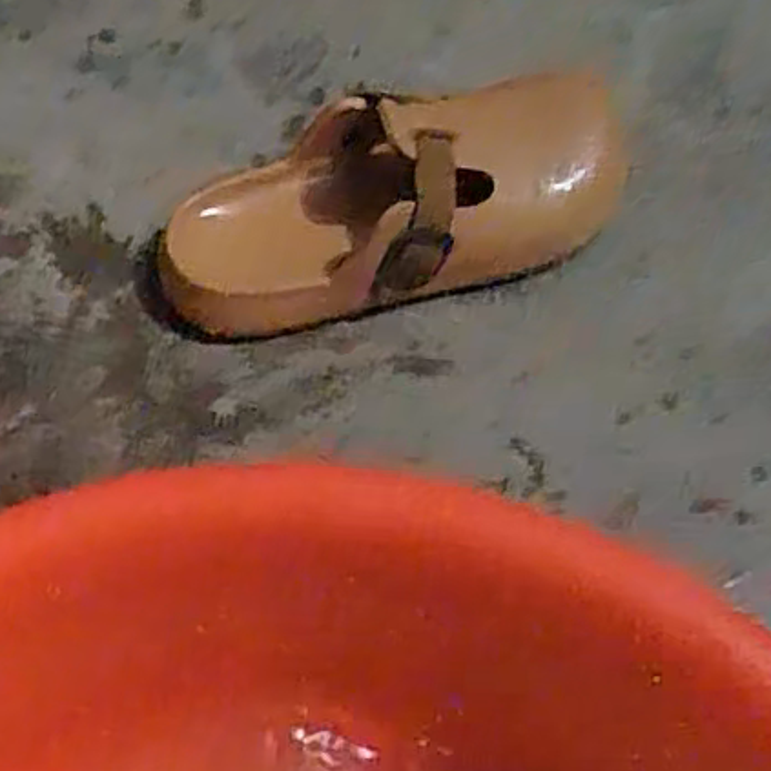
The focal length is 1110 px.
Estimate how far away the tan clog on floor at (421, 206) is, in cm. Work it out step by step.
Edges: (156, 250), (624, 141)
Physical size ≈ 24.3 cm
Size in the image = √((624 − 156)² + (250 − 141)²) = 481 px
Distance = focal length × physical size / size in the image = 1110 × 24.3 / 481 = 56.1 cm
